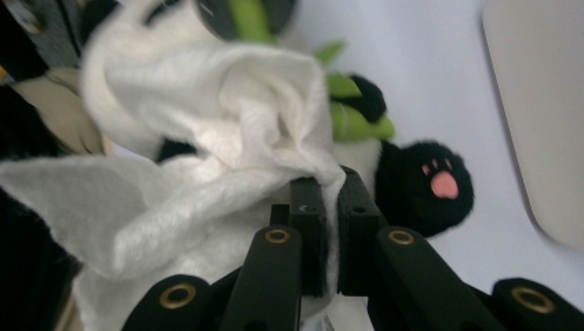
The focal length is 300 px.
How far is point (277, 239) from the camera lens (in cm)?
7.1

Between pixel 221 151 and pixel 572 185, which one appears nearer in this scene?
pixel 221 151

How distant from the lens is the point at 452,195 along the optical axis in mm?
132

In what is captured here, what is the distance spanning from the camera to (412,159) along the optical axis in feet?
0.458

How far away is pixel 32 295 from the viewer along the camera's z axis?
28.8cm

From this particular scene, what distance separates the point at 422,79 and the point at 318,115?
0.745ft

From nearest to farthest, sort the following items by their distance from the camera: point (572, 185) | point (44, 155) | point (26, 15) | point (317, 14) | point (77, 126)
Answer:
point (572, 185)
point (317, 14)
point (44, 155)
point (77, 126)
point (26, 15)

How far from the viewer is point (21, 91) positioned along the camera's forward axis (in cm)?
34.6

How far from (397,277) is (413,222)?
0.278 feet

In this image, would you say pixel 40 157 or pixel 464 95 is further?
pixel 40 157

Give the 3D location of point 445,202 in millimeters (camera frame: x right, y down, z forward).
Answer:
(68, 16, 132)

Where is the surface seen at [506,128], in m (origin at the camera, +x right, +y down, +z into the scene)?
(0.193, -0.033, 0.267)

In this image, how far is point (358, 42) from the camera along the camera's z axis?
0.932 ft

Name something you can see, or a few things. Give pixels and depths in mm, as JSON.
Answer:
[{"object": "white wipe", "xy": [207, 138], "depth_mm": 97}]

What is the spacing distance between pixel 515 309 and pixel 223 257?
0.247 ft

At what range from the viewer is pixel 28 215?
0.938 feet

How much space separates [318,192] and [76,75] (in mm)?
416

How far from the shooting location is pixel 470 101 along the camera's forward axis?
0.273m
